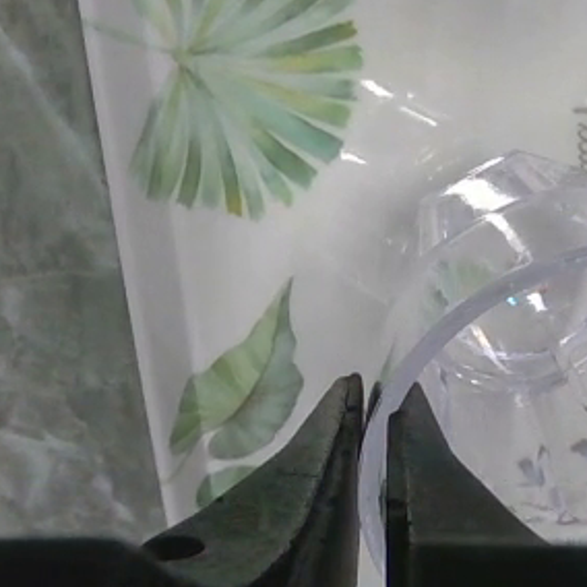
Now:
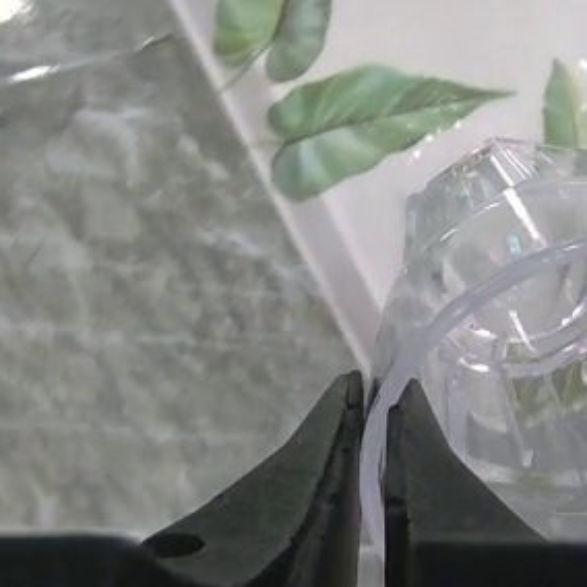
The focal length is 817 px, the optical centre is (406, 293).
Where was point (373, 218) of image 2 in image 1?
hidden
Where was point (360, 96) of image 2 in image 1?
hidden
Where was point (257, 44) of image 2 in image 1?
[210, 422]
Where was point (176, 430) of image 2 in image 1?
out of view
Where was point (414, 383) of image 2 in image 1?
on the gripper
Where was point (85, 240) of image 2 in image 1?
out of view
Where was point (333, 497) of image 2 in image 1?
on the gripper
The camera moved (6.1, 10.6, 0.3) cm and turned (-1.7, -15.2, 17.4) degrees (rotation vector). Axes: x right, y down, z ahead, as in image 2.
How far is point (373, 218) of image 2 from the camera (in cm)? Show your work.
Match in image 1: hidden, so can't triangulate
Estimated depth ≈ 25.2 cm
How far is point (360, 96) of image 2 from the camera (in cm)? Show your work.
Match in image 1: hidden, so can't triangulate
Estimated depth ≈ 24.0 cm
